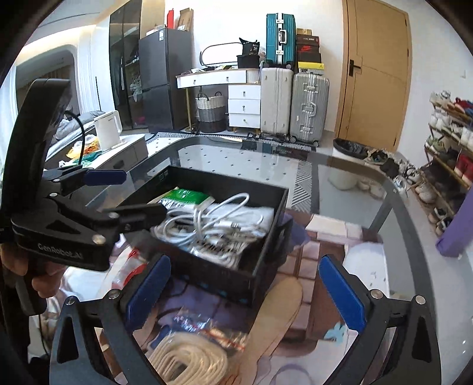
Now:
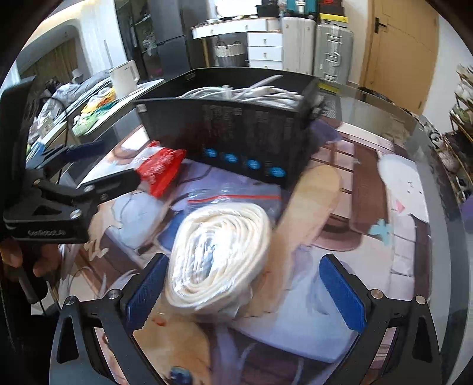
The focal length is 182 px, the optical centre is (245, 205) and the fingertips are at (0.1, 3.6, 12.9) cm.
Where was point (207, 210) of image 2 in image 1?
[180, 337]
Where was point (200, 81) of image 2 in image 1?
[174, 181]
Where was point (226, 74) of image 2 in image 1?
[199, 176]
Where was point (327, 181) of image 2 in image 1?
[289, 297]
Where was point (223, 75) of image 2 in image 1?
[195, 177]
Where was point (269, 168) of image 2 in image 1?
[235, 297]
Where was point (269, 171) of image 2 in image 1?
[235, 298]
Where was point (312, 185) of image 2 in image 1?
[275, 302]
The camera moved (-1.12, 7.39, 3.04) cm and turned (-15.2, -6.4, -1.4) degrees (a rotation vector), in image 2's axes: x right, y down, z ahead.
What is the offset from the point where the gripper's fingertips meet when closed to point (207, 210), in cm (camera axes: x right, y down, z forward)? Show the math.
In image 1: (180, 337)
Lens distortion: too large to triangulate
Depth ≈ 12.4 cm
Right of the camera = (x − centre x) × depth ÷ focal length = (207 − 245) × 12.4 ÷ 182 = -2.6 cm
Down from the camera = (y − centre y) × depth ÷ focal length = (210 − 205) × 12.4 ÷ 182 = 0.3 cm
From the fingertips = (right, down, depth) − fingertips = (-2.6, 0.3, 12.4) − (0.1, 3.6, 12.9) = (-2.7, -3.3, -0.5) cm
Is that point where the fingertips would close? no
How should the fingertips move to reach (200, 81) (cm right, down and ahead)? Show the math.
In image 1: (174, 181)
Lens distortion: too large to triangulate
Depth ≈ 21.5 cm
Right of the camera ≈ -6.6 cm
Down from the camera ≈ -18.1 cm
From the fingertips = (right, down, depth) − fingertips = (-6.6, -18.1, 21.5) − (0.1, 3.6, 12.9) = (-6.7, -21.7, 8.6) cm
Is that point where the fingertips would close? no
